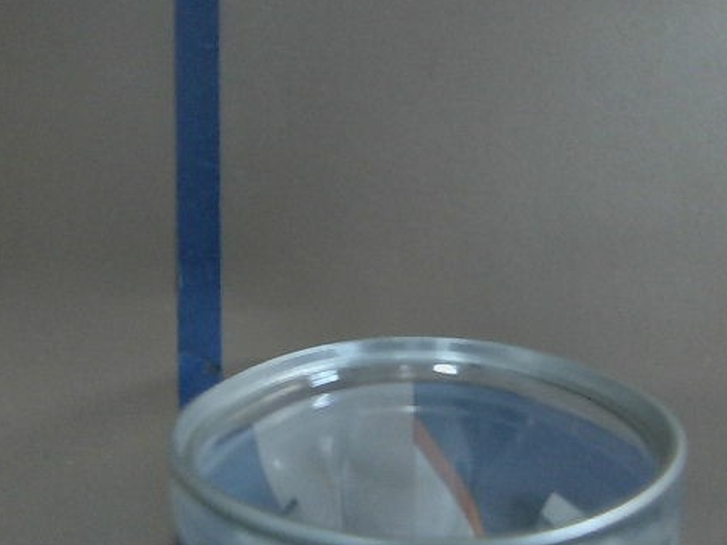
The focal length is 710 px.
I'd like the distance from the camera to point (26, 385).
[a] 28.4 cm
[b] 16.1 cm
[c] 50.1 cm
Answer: [b]
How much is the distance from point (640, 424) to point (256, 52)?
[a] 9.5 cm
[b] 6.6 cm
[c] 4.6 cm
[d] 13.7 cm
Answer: [d]
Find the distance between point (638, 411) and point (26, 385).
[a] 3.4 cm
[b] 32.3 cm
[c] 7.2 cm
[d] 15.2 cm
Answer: [d]
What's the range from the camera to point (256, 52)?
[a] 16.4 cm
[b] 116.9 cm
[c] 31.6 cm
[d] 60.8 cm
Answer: [a]
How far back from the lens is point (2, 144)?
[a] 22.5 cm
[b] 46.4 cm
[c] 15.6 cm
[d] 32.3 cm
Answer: [c]
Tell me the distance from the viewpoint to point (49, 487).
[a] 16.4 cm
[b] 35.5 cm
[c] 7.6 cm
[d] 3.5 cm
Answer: [a]
